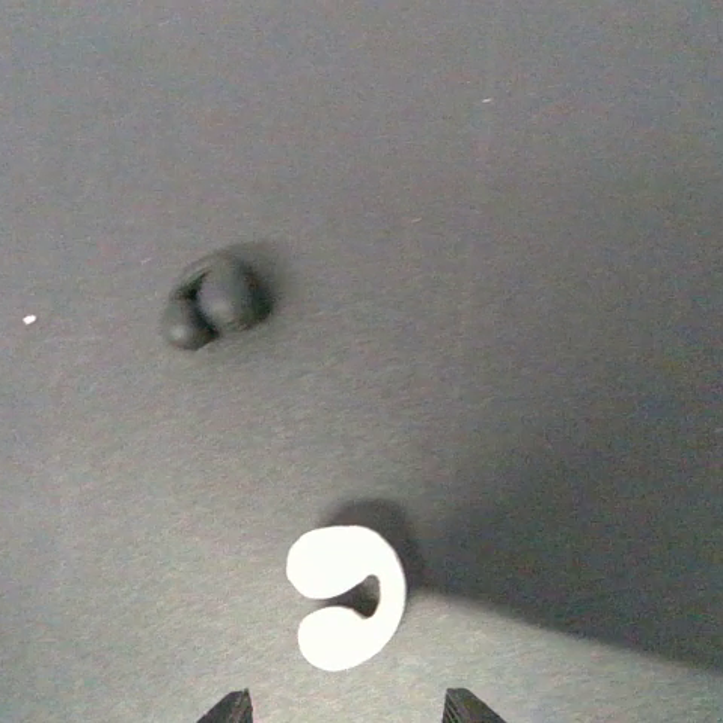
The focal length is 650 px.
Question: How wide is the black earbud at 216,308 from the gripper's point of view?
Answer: 0.025 m.

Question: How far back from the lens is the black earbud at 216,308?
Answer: 0.149 m.

